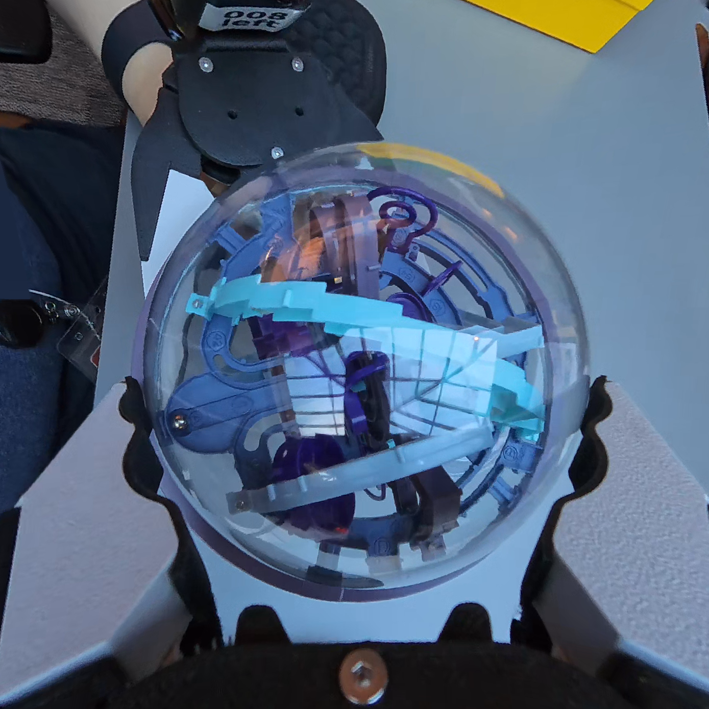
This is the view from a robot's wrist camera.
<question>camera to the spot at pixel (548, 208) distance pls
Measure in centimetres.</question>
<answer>Roughly 38.7 centimetres.</answer>
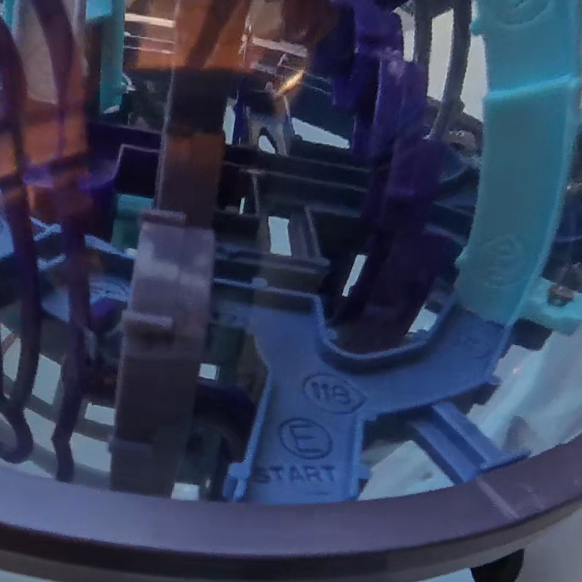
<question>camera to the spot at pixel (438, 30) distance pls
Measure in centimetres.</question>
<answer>Roughly 8.2 centimetres.</answer>
